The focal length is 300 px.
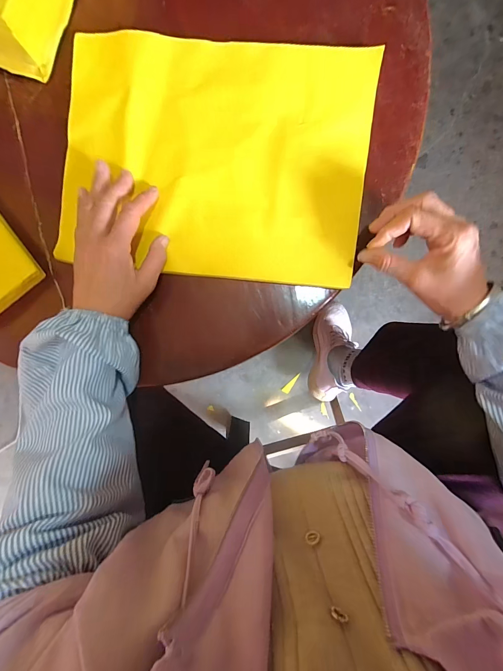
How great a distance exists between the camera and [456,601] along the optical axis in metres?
0.169

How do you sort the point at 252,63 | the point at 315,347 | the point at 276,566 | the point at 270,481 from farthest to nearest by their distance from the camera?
the point at 315,347, the point at 252,63, the point at 270,481, the point at 276,566

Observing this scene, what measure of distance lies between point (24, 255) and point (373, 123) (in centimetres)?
44.2

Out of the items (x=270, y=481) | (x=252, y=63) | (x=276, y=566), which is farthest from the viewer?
(x=252, y=63)

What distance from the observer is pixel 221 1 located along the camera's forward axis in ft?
1.181

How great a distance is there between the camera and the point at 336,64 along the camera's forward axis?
1.104 feet

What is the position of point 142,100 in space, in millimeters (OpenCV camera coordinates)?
(-126, -272, 349)

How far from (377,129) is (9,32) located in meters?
0.402

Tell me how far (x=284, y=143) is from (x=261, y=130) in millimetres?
31

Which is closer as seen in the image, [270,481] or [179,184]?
[270,481]

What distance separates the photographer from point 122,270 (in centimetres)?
31.9

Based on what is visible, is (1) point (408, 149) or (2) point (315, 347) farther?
(2) point (315, 347)

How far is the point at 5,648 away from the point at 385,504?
25.3 cm

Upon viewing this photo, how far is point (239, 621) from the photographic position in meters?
0.177

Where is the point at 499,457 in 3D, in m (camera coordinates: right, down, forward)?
(0.254, 0.125, 0.309)

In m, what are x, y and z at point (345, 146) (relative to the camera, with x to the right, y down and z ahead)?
(0.106, -0.214, 0.342)

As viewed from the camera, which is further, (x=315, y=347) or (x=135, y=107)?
(x=315, y=347)

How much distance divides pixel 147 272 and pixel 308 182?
21.3 cm

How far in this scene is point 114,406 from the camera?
320mm

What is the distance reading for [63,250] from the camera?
1.180ft

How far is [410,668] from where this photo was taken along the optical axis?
0.154 m

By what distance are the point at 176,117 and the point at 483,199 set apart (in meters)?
0.859

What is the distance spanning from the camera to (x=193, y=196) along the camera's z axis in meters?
0.356
